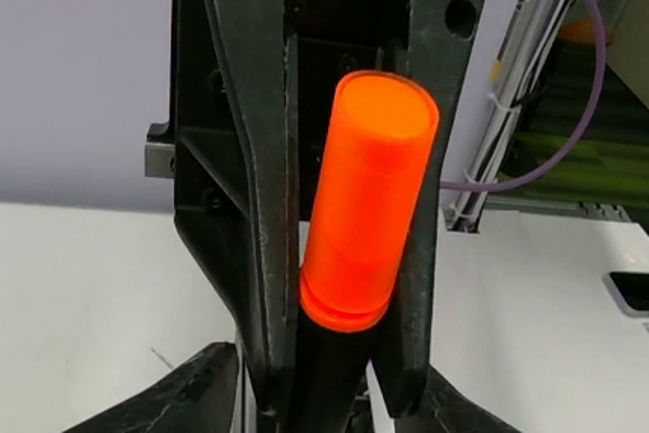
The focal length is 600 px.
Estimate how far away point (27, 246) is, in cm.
67.5
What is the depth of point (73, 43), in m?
0.628
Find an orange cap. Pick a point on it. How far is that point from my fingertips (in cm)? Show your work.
Where the fingertips would meet: at (310, 361), depth ≈ 14.9 cm
Orange cap: at (383, 126), depth ≈ 8.1 cm
Forward = object depth - fingertip depth = 8.1 - 14.9 = -6.8 cm
Right of the fingertips ≈ 1.3 cm
Down from the fingertips ≈ -3.9 cm
Total distance = √(forward² + right² + down²) = √((-6.8)² + 1.3² + (-3.9)²) = 7.9 cm
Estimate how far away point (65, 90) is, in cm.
66.4
